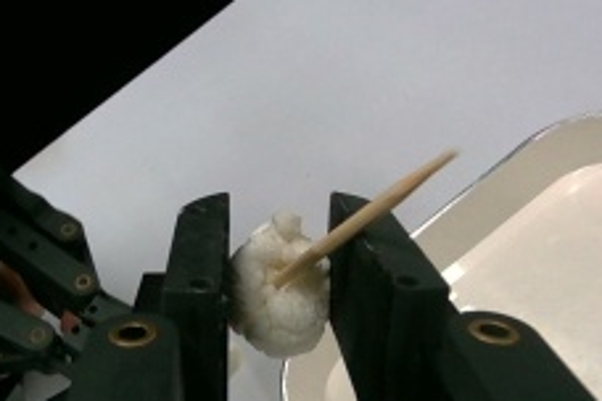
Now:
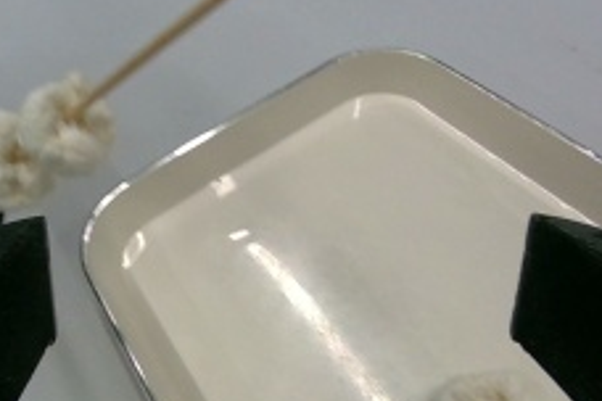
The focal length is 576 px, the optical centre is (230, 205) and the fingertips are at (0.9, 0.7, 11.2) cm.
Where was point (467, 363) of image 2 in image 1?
out of view
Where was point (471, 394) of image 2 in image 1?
out of view
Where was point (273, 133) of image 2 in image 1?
[472, 232]
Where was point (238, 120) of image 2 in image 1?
[430, 223]
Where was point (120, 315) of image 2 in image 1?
out of view
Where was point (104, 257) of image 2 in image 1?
out of view
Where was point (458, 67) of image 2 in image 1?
out of view
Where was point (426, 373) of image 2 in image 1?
out of view
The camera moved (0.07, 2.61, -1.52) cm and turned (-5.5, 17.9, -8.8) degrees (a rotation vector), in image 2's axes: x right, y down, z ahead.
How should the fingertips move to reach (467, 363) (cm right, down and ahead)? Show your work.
Match in image 1: out of view, so can't triangulate
Depth by eye ~ 16.0 cm
Right of the camera = (x - centre x) * depth / focal length = (467 - 230) * 16.0 / 576 = 6.6 cm
Down from the camera = (y - centre y) * depth / focal length = (363 - 205) * 16.0 / 576 = 4.4 cm
Offset = (right, down, depth) - fingertips = (6.6, 4.4, 16.0) - (0.9, 0.7, 11.2) = (5.7, 3.7, 4.8) cm
Between the fingers? no
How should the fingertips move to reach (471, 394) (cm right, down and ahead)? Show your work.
Match in image 1: out of view, so can't triangulate
Depth by eye ~ 14.7 cm
Right of the camera = (x - centre x) * depth / focal length = (471 - 230) * 14.7 / 576 = 6.2 cm
Down from the camera = (y - centre y) * depth / focal length = (394 - 205) * 14.7 / 576 = 4.8 cm
Offset = (right, down, depth) - fingertips = (6.2, 4.8, 14.7) - (0.9, 0.7, 11.2) = (5.3, 4.1, 3.5) cm
Between the fingers? no
